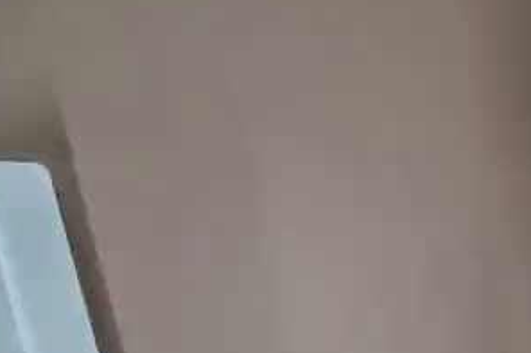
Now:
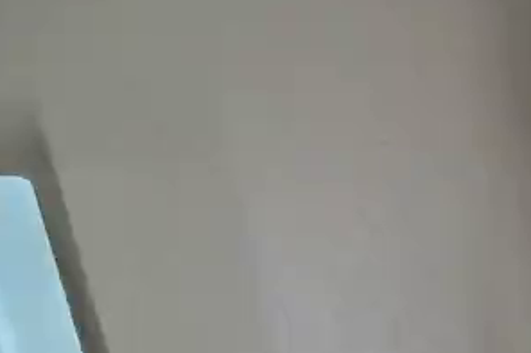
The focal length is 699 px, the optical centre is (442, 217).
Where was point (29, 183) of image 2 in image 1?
[45, 170]
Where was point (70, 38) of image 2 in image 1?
[90, 27]
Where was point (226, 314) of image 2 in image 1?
[238, 304]
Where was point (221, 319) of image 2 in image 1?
[233, 309]
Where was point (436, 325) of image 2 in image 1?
[446, 318]
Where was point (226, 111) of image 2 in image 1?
[243, 103]
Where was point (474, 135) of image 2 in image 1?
[487, 131]
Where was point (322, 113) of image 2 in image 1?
[337, 107]
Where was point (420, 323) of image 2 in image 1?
[430, 316]
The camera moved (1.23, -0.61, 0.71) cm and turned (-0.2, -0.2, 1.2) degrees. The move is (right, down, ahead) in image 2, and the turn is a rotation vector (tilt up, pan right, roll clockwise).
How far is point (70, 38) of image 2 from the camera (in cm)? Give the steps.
In image 1: (90, 27)
Lens distortion: small
With the camera's turn undone = (90, 27) rotated by (0.2, 0.2, -1.2) degrees = (89, 32)
Parallax in x = 89 - 70 = 19 px
Pixels from centre = 89 - 442 = -353 px
Depth = (focal length × move right - pixels from centre × move ahead) / parallax = (699 × 1.23 - (-353) × 0.71) / 19 = (859.77 - (-250.63)) / 19 = 1110.4 / 19 = 58.4 cm
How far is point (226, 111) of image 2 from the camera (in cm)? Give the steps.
In image 1: (243, 103)
Lens distortion: small
With the camera's turn undone = (243, 103) rotated by (0.2, 0.2, -1.2) degrees = (243, 105)
Parallax in x = 243 - 226 = 17 px
Pixels from centre = 243 - 442 = -199 px
Depth = (focal length × move right - pixels from centre × move ahead) / parallax = (699 × 1.23 - (-199) × 0.71) / 17 = (859.77 - (-141.29)) / 17 = 1001.06 / 17 = 58.9 cm
